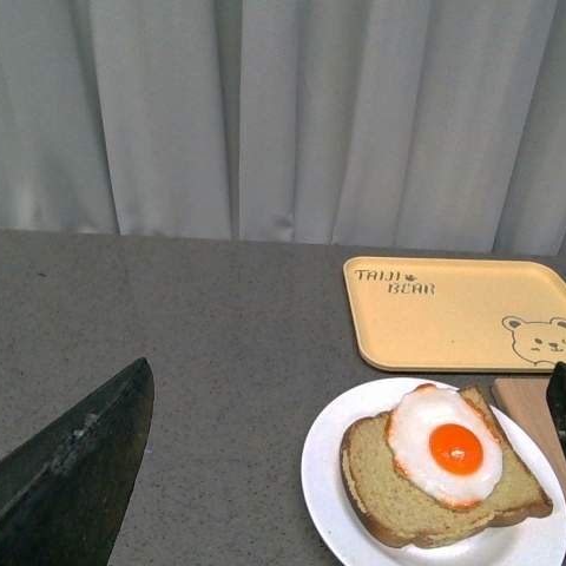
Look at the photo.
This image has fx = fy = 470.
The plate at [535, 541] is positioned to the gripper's right.
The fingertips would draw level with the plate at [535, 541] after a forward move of 118 mm.
